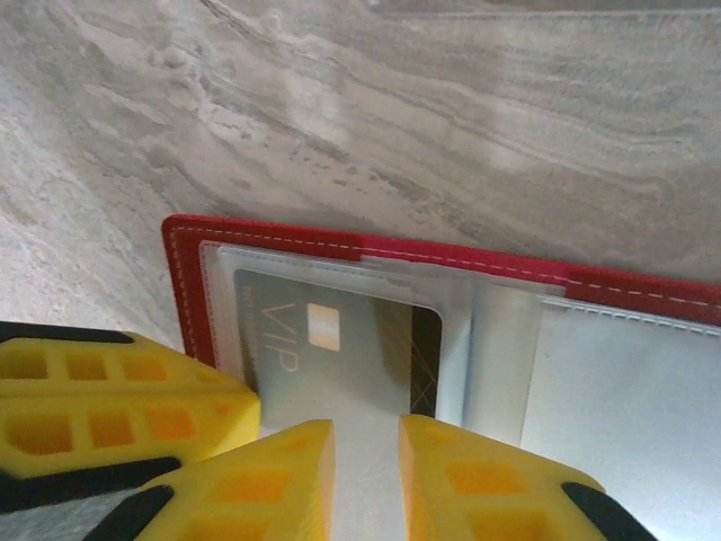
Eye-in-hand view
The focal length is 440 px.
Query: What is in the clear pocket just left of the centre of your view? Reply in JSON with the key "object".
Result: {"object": "VIP card"}
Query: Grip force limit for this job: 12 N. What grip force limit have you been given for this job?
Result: My grip force limit for this job is 12 N.
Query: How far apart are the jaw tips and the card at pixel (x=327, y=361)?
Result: 2.0 cm
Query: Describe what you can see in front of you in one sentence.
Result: Yellow gripper fingers are over an open red holder with clear plastic pockets, one containing a VIP card, on a grey marbled surface.
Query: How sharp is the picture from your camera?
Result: Slightly soft and grainy
